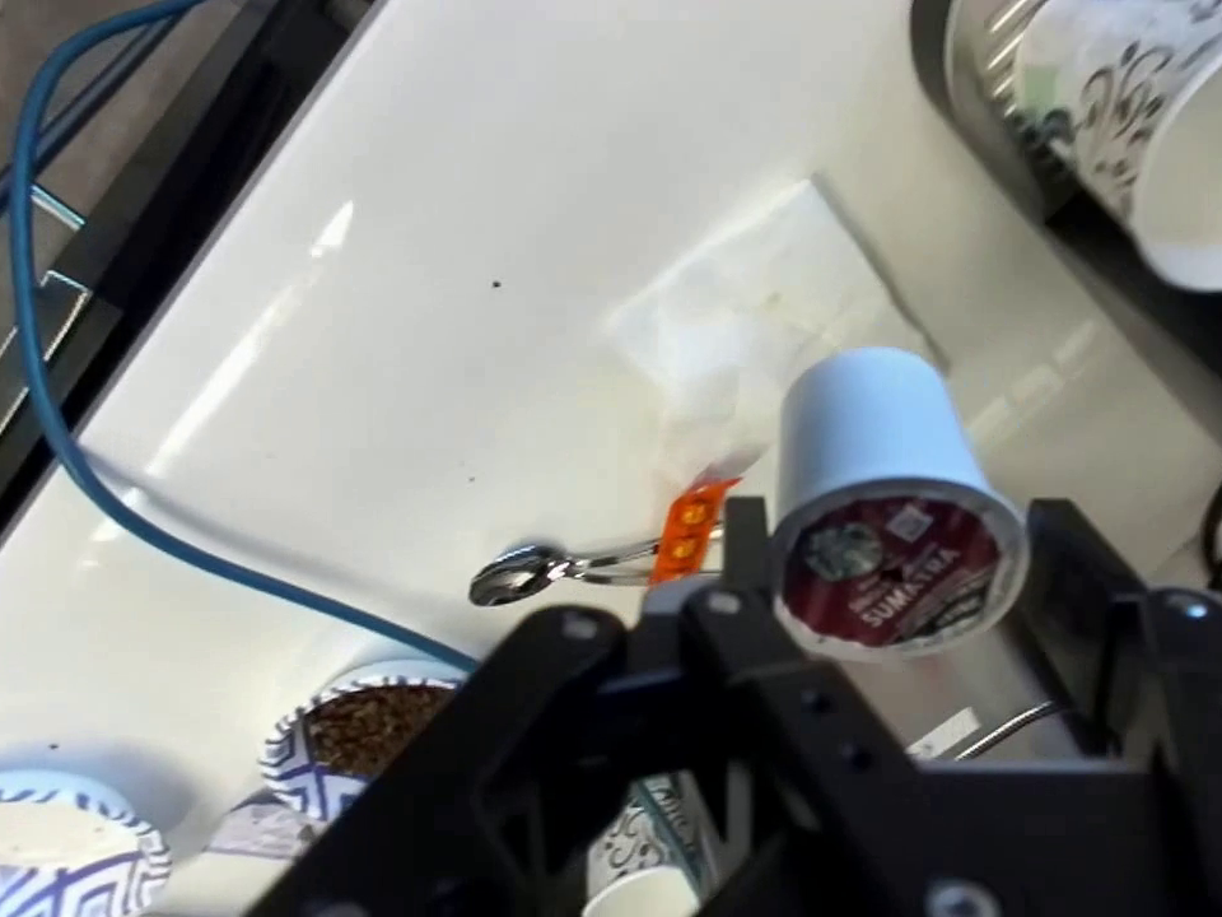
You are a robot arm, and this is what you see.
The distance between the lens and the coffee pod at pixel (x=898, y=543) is 16 centimetres.
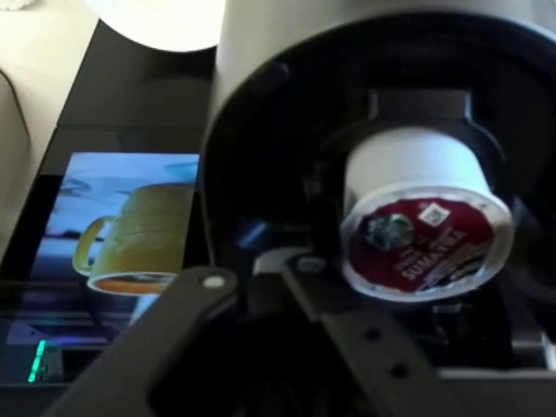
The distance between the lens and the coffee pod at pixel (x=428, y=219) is 15 centimetres.
